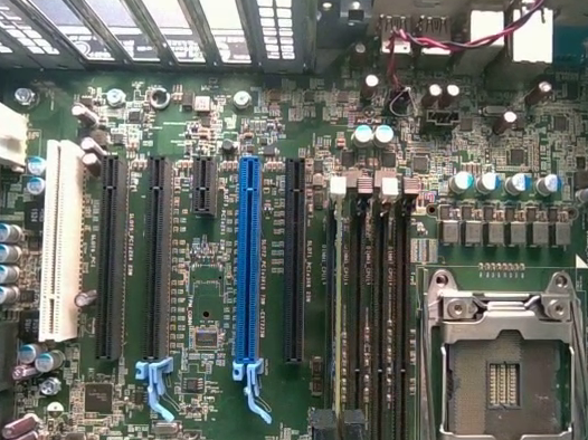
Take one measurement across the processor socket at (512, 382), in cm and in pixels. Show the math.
Actual span ≈ 6.6 cm
Endpoints: (440, 387), (581, 379)
Span in the image = sqrt((581 - 440)^2 + (387 - 379)^2) = 141 px
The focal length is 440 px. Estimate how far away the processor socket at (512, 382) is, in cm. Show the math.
Distance from the camera = focal length * actual span / span in the image = 440 * 6.6 / 141 = 20.6 cm
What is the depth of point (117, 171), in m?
0.194
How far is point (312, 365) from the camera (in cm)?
20.1
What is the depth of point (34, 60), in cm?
19.6
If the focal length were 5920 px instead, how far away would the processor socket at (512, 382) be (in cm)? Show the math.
Distance from the camera = focal length * actual span / span in the image = 5920 * 6.6 / 141 = 277.1 cm
